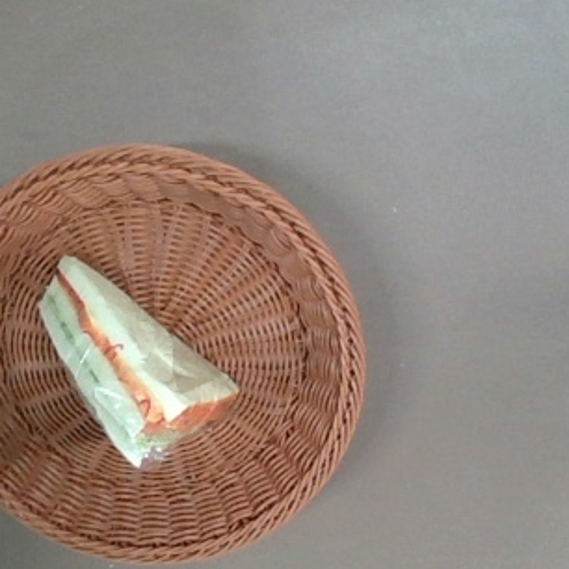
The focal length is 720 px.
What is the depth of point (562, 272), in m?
0.517
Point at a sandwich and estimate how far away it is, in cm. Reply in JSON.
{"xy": [131, 363], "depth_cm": 46.0}
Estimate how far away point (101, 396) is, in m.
0.467
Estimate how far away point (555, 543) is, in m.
0.577
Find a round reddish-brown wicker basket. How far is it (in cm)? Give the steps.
Pixel: (270, 458)
Opposite edges: (145, 145), (145, 562)
Apparent size = 562 - 145 = 417 px
Real size ~ 28.8 cm
Depth = focal length * real size / apparent size = 720 * 28.8 / 417 = 49.7 cm
